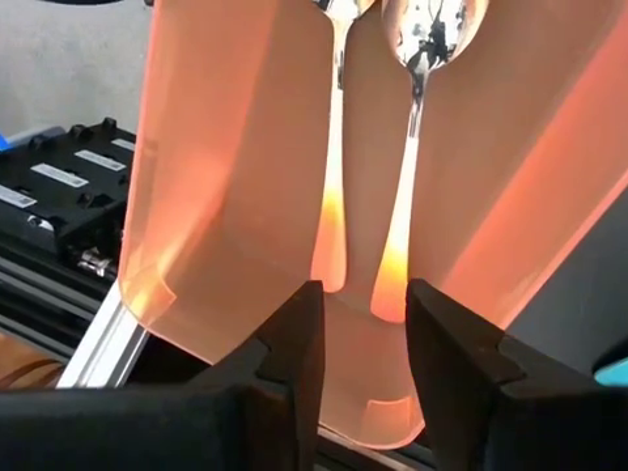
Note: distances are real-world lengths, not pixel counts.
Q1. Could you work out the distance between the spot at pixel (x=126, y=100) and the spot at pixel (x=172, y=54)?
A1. Around 47.3 in.

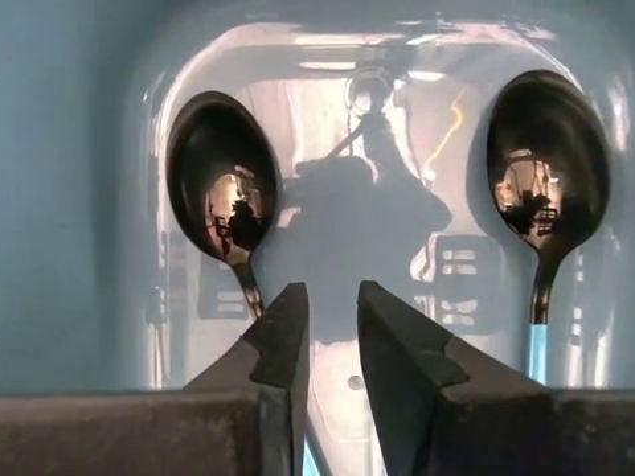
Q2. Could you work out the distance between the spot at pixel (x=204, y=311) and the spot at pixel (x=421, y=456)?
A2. Around 3.6 in.

